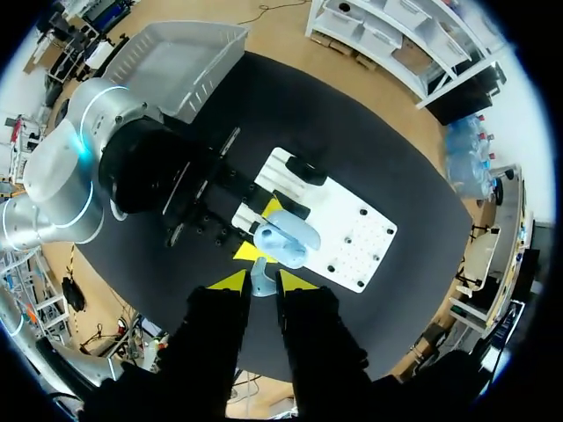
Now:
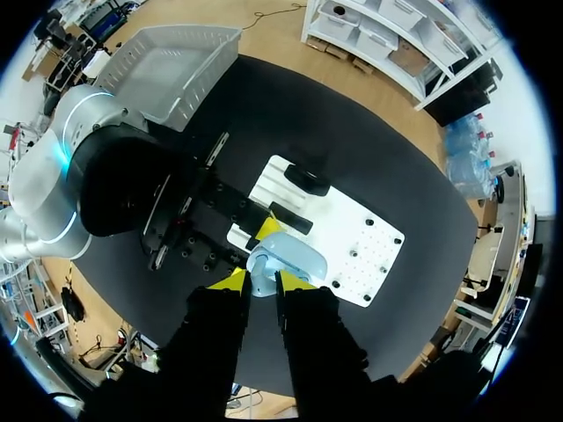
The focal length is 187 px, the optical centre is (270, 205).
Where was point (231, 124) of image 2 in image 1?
[239, 118]
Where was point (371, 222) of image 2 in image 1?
[365, 212]
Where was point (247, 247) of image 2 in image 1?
[250, 230]
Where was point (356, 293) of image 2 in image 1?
[350, 278]
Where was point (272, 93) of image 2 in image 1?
[276, 89]
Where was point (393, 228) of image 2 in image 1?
[386, 219]
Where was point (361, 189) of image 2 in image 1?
[356, 181]
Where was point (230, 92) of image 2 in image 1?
[236, 87]
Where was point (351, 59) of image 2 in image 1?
[354, 55]
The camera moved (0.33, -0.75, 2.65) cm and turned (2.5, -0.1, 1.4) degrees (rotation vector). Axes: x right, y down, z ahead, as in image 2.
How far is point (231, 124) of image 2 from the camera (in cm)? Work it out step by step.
Match in image 1: (239, 118)
Lens distortion: too large to triangulate
Depth by eye ≈ 29.9 cm
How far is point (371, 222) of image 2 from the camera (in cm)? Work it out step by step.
Match in image 1: (365, 212)
Lens distortion: too large to triangulate
Depth by eye ≈ 28.5 cm
